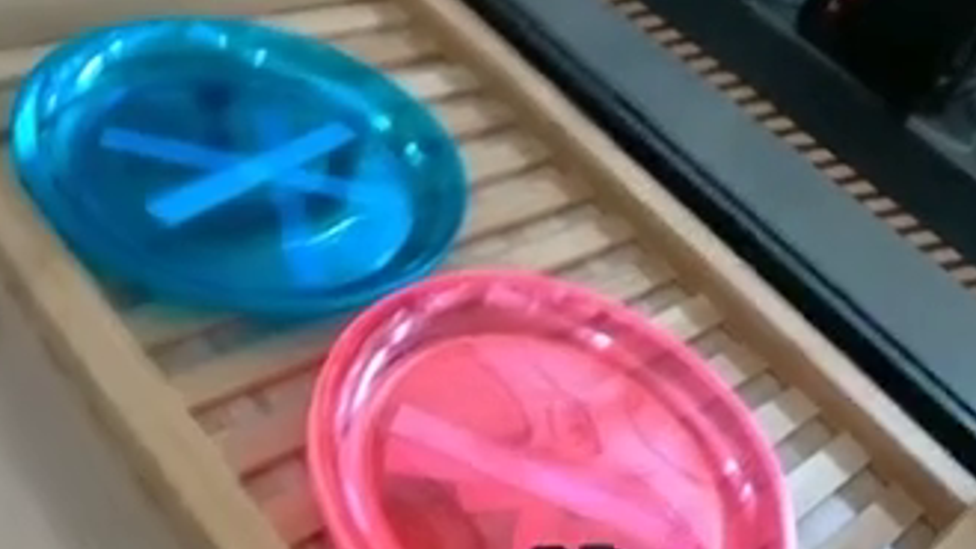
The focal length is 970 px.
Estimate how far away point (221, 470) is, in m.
0.259
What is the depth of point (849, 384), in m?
0.386
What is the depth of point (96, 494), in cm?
26.7
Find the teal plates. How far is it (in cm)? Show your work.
Location: (238, 158)
Endpoints: (9, 131), (465, 207)
Size in pixels = √((465 - 9)² + (207 - 131)²) = 462 px
Actual size ≈ 15.9 cm
Distance from the camera = focal length × actual size / size in pixels = 970 × 15.9 / 462 = 33.4 cm
